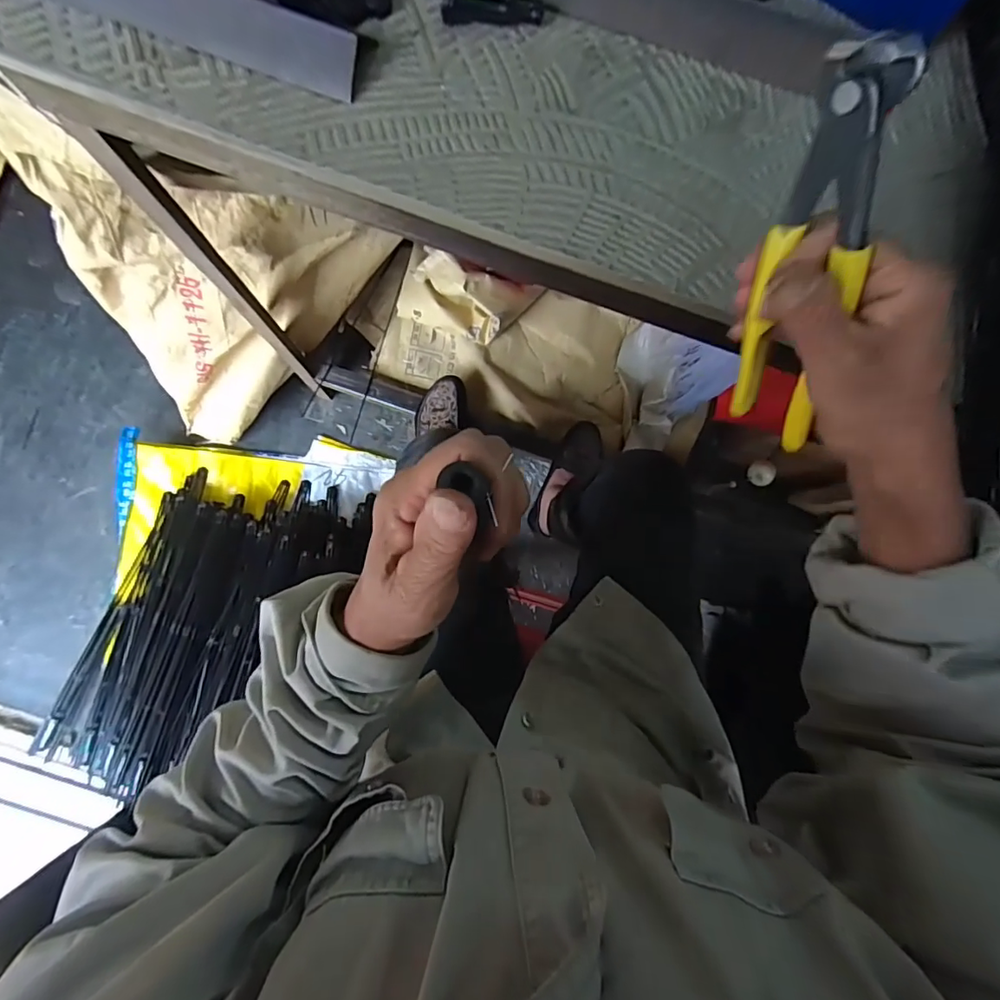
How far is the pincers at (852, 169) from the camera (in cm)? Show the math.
Edges: (905, 35), (786, 452)
Physical size ≈ 18.7 cm
Apparent size = √((905 − 786)² + (452 − 35)²) = 434 px
Focal length ≈ 520 px
Distance = focal length × physical size ÷ apparent size = 520 × 18.7 ÷ 434 = 22.4 cm
